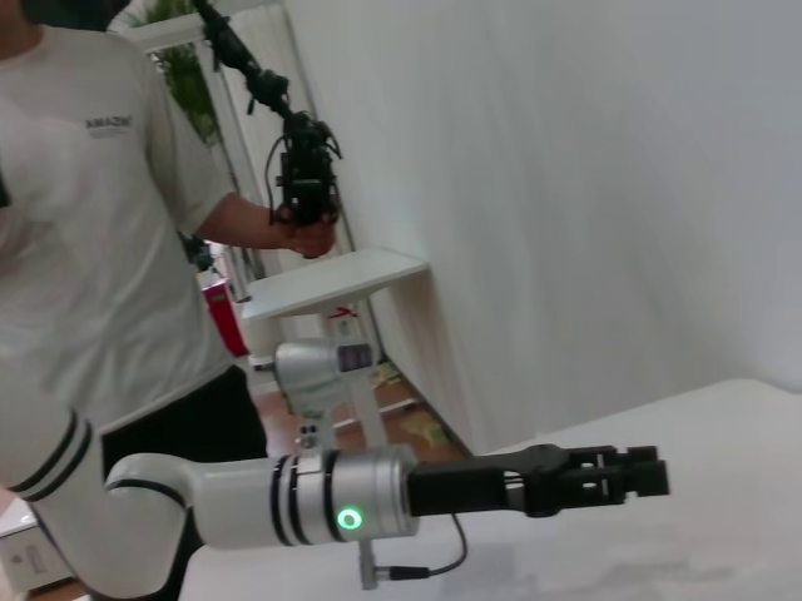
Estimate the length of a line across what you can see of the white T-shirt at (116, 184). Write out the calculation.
True size ≈ 52.8 cm
Edge pixels: (116, 38), (116, 427)
Size in pixels = 427 - 38 = 389 px
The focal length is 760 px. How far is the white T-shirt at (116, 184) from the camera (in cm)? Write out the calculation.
Distance from the camera = focal length × true size / size in pixels = 760 × 52.8 / 389 = 103.2 cm
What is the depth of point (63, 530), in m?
0.45
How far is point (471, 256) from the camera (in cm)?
164.1
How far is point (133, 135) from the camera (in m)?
1.02
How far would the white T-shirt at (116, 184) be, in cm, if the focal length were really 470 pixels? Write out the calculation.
Distance from the camera = focal length × true size / size in pixels = 470 × 52.8 / 389 = 63.8 cm
